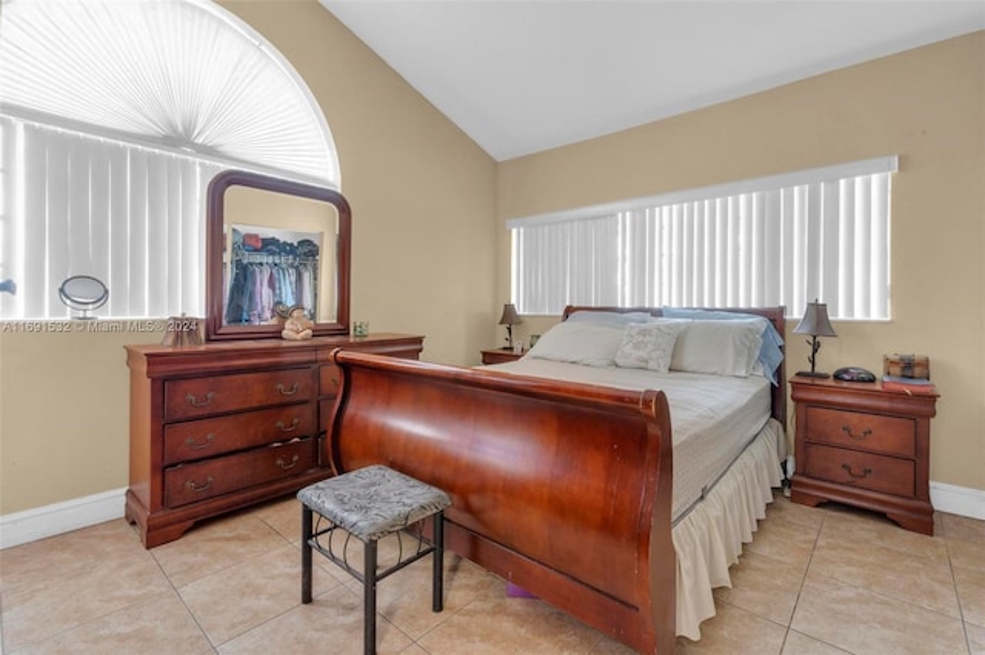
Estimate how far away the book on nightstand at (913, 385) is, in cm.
237.3
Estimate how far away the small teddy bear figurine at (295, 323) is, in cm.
279.6
